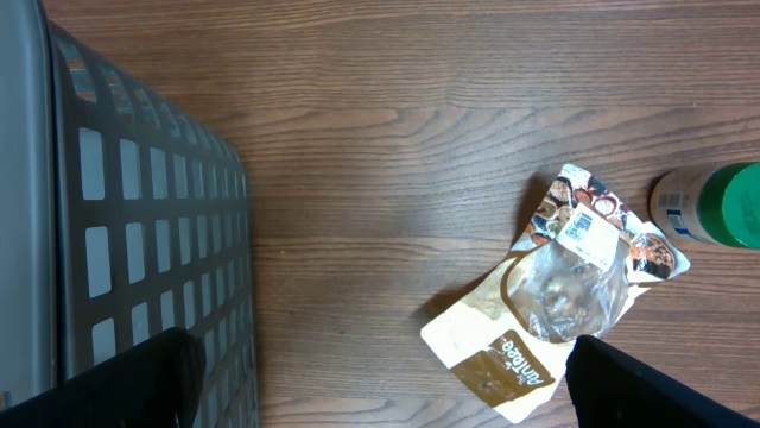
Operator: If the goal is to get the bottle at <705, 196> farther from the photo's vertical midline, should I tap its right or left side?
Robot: Left.
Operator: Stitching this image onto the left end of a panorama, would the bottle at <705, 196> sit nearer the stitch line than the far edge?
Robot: Yes.
